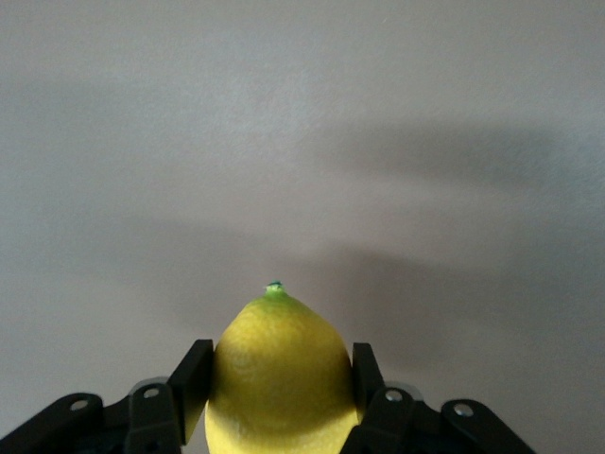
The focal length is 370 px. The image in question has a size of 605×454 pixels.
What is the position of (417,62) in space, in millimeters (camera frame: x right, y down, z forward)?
(67, -100, 217)

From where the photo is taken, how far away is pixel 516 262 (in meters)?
0.238

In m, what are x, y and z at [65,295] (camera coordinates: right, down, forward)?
(-0.198, 0.053, 0.300)

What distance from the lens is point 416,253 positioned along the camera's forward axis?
0.247 m

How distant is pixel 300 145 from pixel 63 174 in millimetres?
181

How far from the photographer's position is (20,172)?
277mm

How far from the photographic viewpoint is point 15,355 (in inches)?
12.78

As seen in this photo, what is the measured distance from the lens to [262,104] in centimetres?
23.7

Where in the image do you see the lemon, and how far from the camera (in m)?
(281, 379), 0.129 m

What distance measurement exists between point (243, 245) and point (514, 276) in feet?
0.609

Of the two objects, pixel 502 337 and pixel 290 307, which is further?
pixel 502 337

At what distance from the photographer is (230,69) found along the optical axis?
23.4 cm

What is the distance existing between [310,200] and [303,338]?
125 mm

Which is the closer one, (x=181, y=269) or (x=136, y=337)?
(x=181, y=269)

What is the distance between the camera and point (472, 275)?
0.803 ft

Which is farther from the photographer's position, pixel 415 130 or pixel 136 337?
pixel 136 337

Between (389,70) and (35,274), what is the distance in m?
0.314

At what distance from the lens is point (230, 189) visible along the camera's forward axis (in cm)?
25.5
